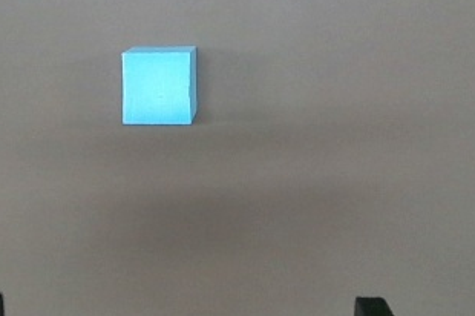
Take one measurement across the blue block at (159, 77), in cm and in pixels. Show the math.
Physical size ≈ 6.5 cm
Edges: (159, 48), (159, 125)
Apparent size = 125 - 48 = 77 px
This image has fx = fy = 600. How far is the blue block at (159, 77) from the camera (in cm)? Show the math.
Depth = focal length * physical size / apparent size = 600 * 6.5 / 77 = 50.6 cm
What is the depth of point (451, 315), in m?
0.585
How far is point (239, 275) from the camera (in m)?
0.589
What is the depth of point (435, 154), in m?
0.560
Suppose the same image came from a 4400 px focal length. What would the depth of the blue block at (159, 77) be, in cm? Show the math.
Depth = focal length * physical size / apparent size = 4400 * 6.5 / 77 = 371.4 cm
